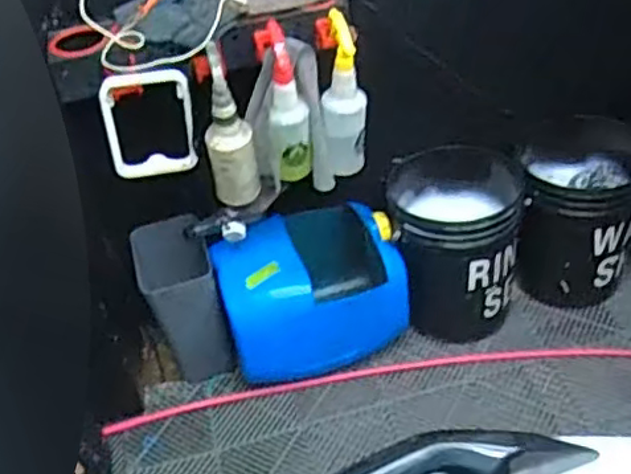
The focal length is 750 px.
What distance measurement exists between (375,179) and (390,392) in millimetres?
479

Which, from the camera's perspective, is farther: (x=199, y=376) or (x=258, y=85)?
(x=199, y=376)

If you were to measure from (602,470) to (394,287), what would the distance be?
94.4cm

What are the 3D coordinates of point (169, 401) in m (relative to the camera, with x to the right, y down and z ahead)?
(-0.325, 0.369, 1.665)

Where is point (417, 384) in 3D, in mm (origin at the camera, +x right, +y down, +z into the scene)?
(227, 328, 1655)

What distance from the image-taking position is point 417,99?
5.510 ft

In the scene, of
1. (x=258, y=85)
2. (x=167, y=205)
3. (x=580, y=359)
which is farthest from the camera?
(x=580, y=359)

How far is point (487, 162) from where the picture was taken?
5.738 feet

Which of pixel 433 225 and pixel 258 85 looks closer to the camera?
pixel 258 85

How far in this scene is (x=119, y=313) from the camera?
1.587 meters

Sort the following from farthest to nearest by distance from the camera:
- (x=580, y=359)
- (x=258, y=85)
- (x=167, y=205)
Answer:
(x=580, y=359) > (x=167, y=205) > (x=258, y=85)

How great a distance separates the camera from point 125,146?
1387 mm

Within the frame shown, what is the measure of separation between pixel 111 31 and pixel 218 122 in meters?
0.238

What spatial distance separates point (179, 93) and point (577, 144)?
972 mm

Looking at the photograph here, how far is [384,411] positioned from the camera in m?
1.614

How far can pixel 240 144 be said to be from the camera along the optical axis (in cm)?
135.3

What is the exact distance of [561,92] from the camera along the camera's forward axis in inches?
68.33

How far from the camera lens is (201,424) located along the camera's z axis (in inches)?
63.89

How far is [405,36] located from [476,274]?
52.9 centimetres

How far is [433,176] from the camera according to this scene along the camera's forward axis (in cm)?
176.7

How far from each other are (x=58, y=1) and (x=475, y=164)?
978mm

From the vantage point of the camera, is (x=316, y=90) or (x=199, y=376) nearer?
(x=316, y=90)

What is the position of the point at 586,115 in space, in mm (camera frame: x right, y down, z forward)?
(633, -282, 1750)
